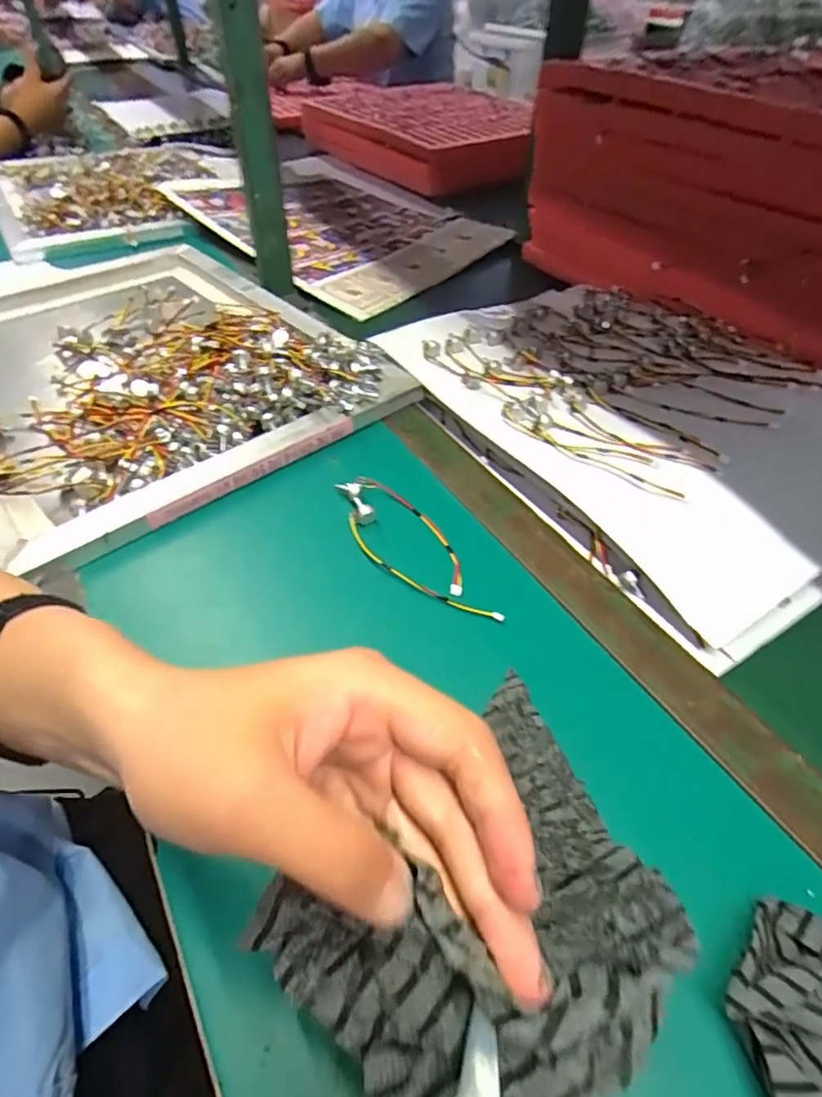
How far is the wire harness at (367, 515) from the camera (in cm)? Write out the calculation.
Edges: (335, 485), (504, 621)
Actual size ≈ 17.4 cm
Size in pixels = √((504 - 335)² + (621 - 485)²) = 217 px
Focal length ≈ 550 px
Distance = focal length · actual size / size in pixels = 550 · 17.4 / 217 = 44.1 cm
